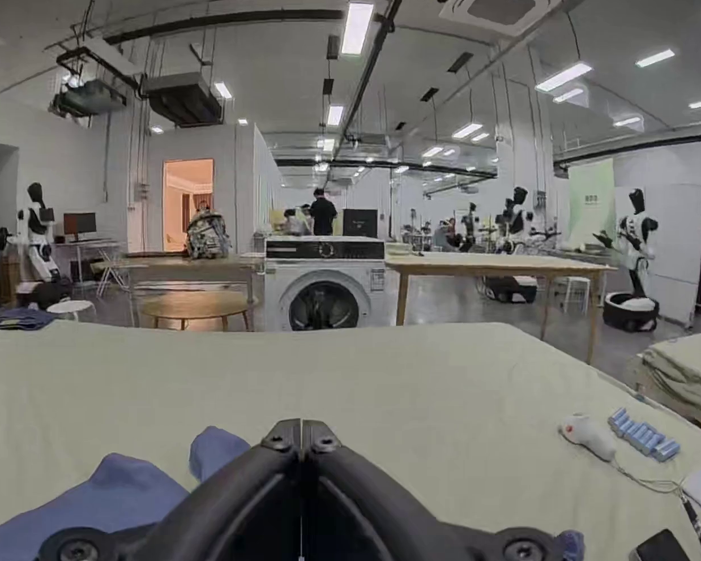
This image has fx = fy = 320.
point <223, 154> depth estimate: 588cm
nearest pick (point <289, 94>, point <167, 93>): point <167, 93>
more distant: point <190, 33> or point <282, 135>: point <282, 135>
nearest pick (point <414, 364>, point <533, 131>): point <414, 364>
